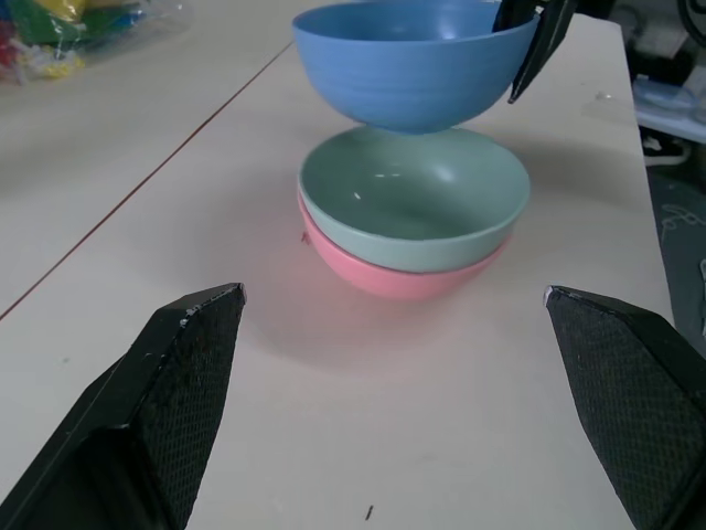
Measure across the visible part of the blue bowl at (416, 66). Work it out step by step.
Real size ≈ 10.6 cm
Endpoints: (305, 66), (520, 66)
Size in the image = 520 − 305 = 215 px
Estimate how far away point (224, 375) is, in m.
0.087
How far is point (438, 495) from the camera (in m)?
0.187
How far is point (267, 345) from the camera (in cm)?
23.0
